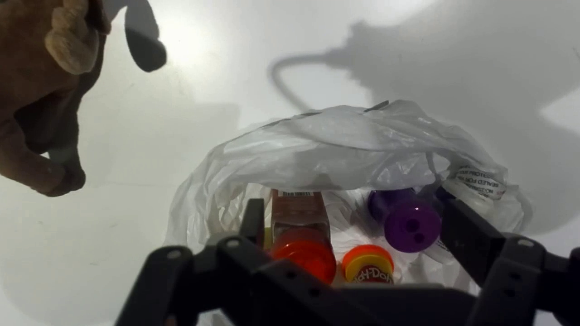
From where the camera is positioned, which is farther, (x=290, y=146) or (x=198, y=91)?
(x=198, y=91)

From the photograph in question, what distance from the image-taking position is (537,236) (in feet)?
1.118

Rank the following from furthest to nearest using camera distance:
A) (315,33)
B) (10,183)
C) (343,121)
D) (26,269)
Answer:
(26,269)
(10,183)
(315,33)
(343,121)

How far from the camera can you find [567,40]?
0.279m

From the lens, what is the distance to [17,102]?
22.9 cm

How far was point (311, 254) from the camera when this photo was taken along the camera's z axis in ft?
0.699

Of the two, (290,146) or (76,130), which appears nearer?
(290,146)

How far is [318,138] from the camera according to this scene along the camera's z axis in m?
0.252

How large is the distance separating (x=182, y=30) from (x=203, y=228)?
16.2cm

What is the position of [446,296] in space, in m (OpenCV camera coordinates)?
(0.043, 0.037, 0.092)

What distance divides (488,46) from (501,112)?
6.0cm

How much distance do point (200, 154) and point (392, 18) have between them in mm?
200

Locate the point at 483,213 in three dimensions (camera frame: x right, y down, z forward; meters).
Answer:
(0.158, 0.041, 0.275)

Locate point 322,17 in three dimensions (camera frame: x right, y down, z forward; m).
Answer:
(0.025, -0.119, 0.268)

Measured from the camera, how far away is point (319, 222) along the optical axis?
0.243 m

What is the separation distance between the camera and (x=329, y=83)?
0.933 ft

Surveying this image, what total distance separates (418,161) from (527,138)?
0.112 meters

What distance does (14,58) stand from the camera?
8.51 inches

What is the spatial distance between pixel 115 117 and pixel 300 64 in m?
0.165

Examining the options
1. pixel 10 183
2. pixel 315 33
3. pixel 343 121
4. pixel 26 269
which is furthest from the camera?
pixel 26 269

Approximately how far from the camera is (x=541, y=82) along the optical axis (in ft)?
0.950

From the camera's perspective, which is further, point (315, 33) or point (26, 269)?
point (26, 269)

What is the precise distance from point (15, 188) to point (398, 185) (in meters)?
0.345
